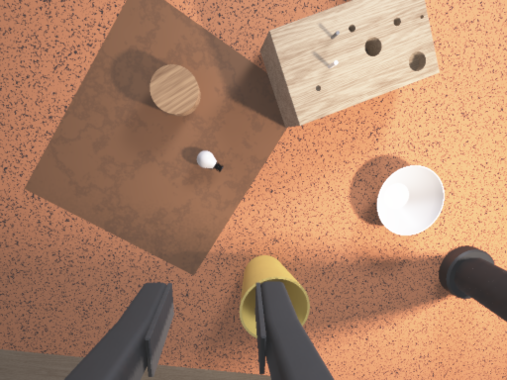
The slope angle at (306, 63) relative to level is 0 degrees.
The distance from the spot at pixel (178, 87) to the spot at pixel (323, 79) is 174 mm.
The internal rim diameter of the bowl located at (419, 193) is 102 mm.
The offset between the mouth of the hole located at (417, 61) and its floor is 12 mm.
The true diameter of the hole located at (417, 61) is 22 mm.
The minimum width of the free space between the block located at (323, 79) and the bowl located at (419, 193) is 110 mm.
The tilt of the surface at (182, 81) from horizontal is 0 degrees.
